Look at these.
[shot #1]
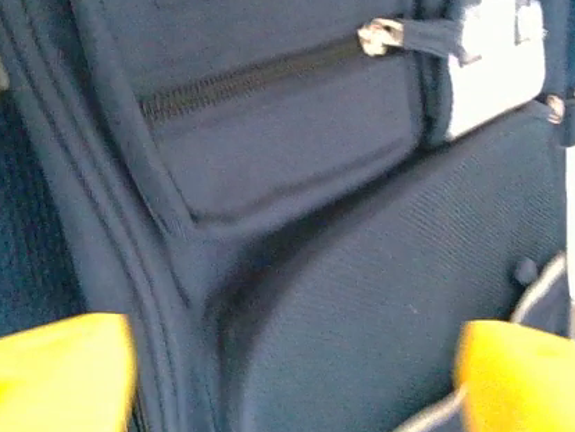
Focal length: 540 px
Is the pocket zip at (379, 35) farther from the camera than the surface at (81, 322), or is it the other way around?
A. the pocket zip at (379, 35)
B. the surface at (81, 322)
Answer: A. the pocket zip at (379, 35)
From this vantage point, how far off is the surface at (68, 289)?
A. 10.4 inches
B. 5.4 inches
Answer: B. 5.4 inches
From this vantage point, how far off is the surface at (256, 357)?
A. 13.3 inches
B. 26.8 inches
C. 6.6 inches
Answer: C. 6.6 inches
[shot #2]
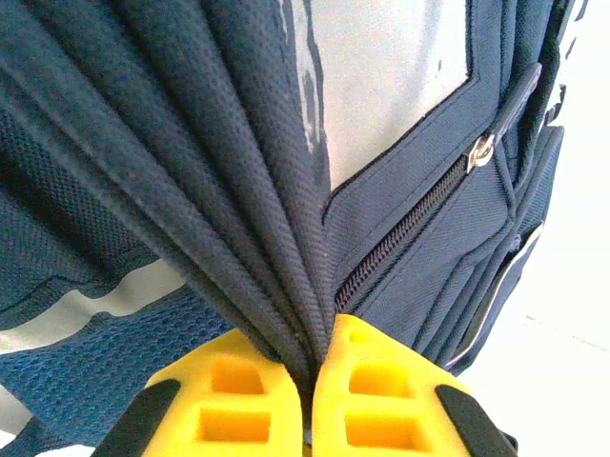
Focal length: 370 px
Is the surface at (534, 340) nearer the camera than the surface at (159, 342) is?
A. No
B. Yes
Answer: A. No
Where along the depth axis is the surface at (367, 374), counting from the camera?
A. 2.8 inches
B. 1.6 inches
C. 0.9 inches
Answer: A. 2.8 inches
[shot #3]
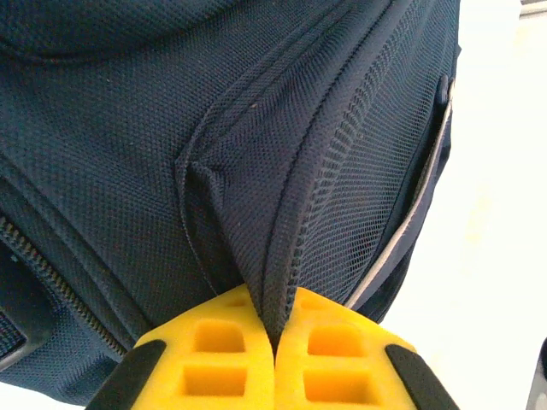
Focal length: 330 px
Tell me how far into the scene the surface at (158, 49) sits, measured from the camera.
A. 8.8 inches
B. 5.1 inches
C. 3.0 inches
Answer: C. 3.0 inches
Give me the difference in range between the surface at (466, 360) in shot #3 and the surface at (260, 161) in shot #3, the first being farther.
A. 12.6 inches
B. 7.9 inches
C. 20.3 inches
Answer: C. 20.3 inches
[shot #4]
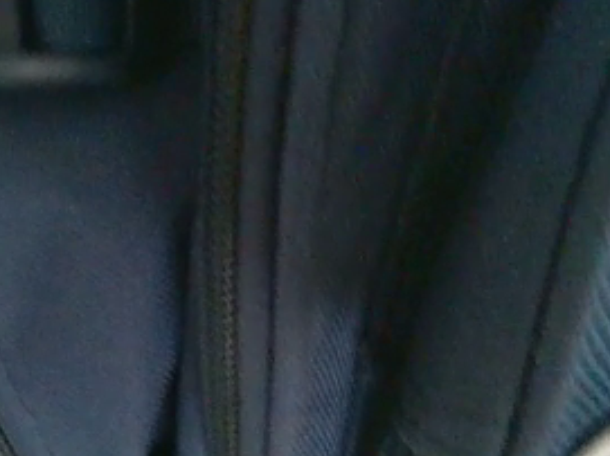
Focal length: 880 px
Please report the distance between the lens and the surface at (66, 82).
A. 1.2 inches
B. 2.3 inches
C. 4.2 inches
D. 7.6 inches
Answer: C. 4.2 inches
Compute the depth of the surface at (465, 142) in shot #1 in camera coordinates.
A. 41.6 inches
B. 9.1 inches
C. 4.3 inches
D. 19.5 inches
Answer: B. 9.1 inches
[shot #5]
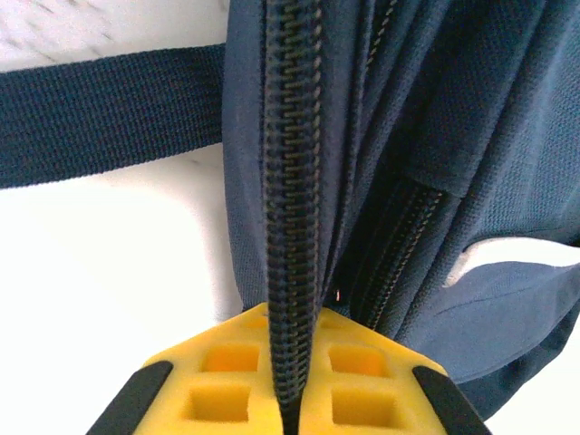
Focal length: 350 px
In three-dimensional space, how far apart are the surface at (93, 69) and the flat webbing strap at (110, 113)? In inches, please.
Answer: 0.4 inches
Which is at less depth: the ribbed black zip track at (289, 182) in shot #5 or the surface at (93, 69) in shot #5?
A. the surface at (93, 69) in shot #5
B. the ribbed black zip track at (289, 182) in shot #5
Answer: B. the ribbed black zip track at (289, 182) in shot #5
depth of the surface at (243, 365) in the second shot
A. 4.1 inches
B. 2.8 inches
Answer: B. 2.8 inches
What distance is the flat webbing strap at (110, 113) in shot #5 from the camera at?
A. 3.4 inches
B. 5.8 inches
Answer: A. 3.4 inches
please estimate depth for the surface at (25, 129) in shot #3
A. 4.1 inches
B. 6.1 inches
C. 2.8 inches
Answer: C. 2.8 inches
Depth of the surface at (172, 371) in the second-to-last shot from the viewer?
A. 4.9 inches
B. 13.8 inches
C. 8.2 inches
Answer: A. 4.9 inches
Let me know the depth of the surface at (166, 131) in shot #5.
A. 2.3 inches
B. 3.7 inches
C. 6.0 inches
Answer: B. 3.7 inches
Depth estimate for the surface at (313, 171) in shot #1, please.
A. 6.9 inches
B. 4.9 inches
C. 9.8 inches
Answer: A. 6.9 inches
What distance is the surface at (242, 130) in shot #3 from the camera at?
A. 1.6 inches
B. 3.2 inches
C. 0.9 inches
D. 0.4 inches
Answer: B. 3.2 inches
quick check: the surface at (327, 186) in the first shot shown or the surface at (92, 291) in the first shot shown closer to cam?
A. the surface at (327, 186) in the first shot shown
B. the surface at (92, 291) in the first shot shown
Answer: B. the surface at (92, 291) in the first shot shown
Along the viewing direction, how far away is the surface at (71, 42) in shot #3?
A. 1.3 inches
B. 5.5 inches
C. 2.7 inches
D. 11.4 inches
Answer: C. 2.7 inches
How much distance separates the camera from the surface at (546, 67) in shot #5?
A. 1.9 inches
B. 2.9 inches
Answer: B. 2.9 inches
